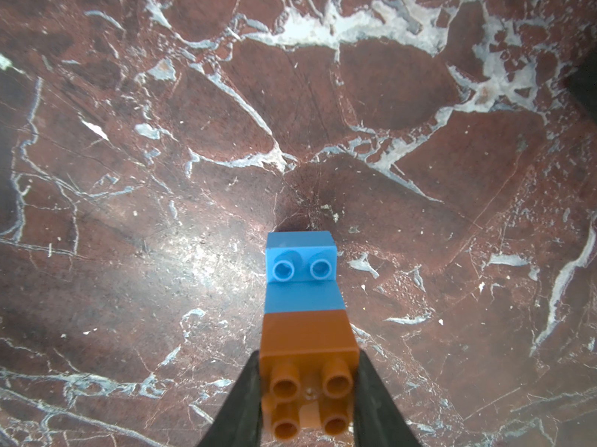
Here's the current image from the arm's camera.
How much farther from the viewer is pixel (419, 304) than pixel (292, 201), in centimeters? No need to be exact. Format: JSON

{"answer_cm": 3}

